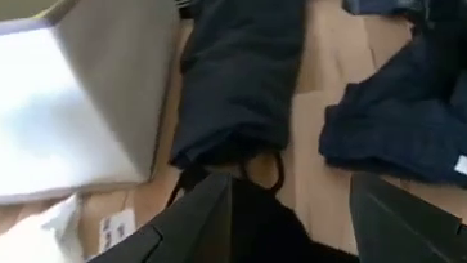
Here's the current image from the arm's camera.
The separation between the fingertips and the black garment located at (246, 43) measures 36 cm.
